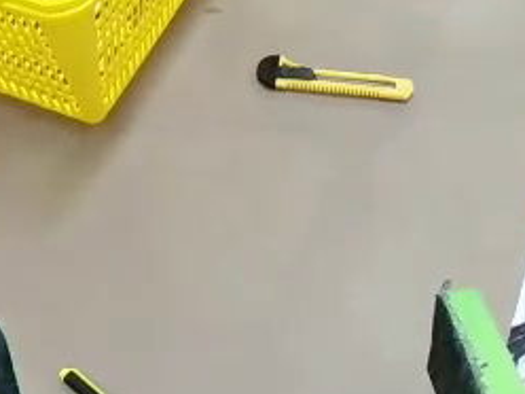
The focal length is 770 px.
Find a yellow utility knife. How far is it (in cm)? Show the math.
Location: (282, 75)
Endpoints: (256, 71), (410, 85)
Apparent size = √((410 − 256)² + (85 − 71)²) = 155 px
Actual size ≈ 14.3 cm
Distance = focal length × actual size ÷ apparent size = 770 × 14.3 ÷ 155 = 71.0 cm
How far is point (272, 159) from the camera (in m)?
0.652
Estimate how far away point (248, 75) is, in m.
0.715
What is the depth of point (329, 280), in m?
0.573
